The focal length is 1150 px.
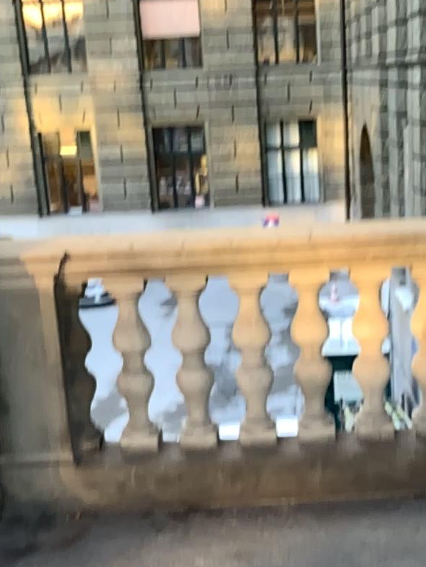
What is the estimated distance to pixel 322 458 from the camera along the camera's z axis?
167 inches

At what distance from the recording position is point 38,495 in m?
4.31

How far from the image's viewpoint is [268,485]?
4231mm

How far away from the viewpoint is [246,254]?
4.22 m

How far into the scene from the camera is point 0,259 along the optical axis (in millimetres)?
4215

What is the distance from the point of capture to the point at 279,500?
4.22m
